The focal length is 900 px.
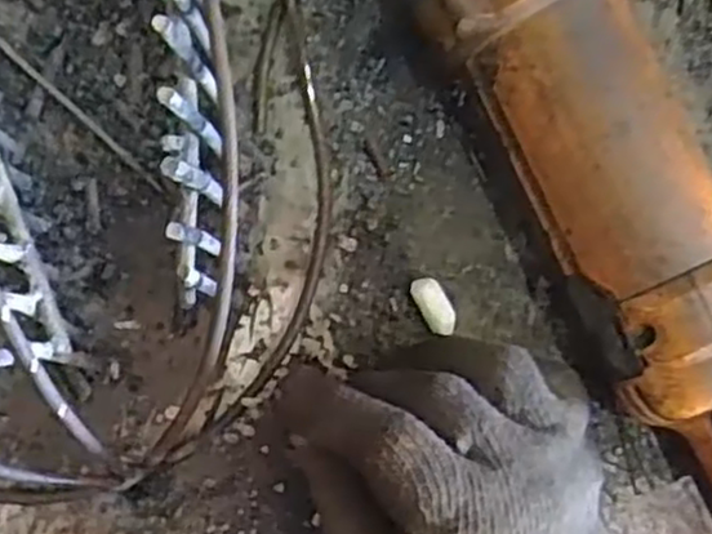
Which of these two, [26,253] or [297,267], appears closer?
[26,253]

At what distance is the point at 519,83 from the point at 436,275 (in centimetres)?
8.8

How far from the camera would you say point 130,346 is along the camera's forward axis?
35.9cm

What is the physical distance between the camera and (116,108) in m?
0.370

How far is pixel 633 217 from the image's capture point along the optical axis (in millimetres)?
300

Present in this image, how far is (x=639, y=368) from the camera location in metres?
0.309

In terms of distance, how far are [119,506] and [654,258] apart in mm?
221

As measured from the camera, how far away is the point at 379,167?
1.223ft

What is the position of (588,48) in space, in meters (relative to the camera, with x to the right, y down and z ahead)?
(0.078, -0.072, 0.309)

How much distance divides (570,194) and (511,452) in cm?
9.0

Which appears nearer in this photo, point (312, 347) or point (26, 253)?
point (26, 253)

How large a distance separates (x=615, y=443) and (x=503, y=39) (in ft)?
0.536

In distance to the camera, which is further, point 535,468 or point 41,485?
point 41,485

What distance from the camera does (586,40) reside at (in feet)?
1.013

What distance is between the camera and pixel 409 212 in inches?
14.59

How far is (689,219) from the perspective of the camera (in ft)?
0.984

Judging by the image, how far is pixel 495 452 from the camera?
0.939 feet

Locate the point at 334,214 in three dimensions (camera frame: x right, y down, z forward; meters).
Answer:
(-0.009, -0.021, 0.370)

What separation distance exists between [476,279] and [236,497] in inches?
5.13

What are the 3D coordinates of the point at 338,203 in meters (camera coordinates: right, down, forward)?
(-0.007, -0.026, 0.371)

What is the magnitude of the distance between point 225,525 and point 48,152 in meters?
0.165
